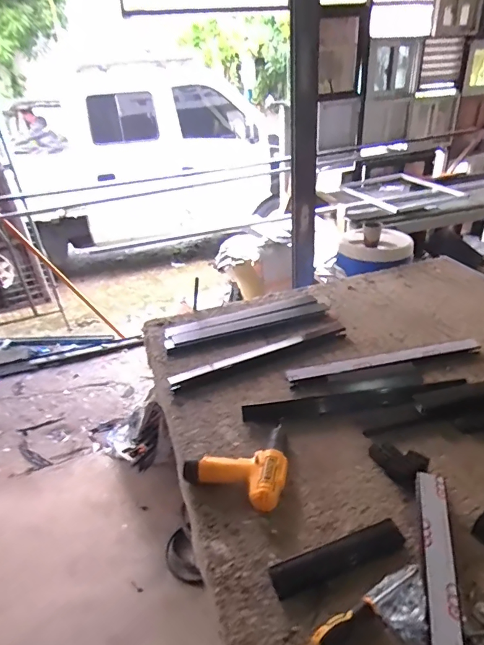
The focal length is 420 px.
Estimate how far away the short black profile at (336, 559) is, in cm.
70.7
